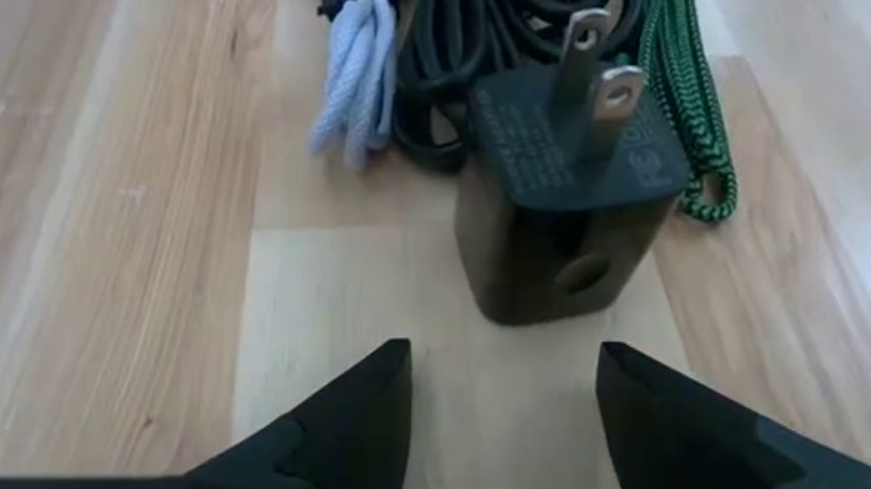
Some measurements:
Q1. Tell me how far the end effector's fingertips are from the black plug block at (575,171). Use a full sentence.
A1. Distance from the claw tips to the black plug block at (575,171) is estimated at 4 cm.

